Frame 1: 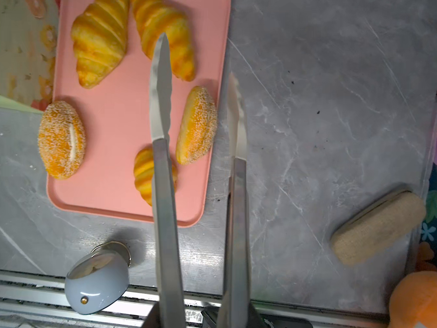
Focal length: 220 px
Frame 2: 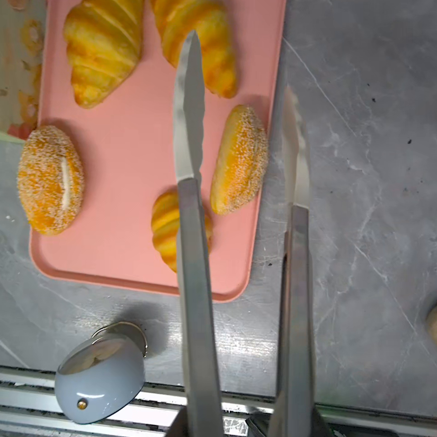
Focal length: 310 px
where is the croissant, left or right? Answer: left
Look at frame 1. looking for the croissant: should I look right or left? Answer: left
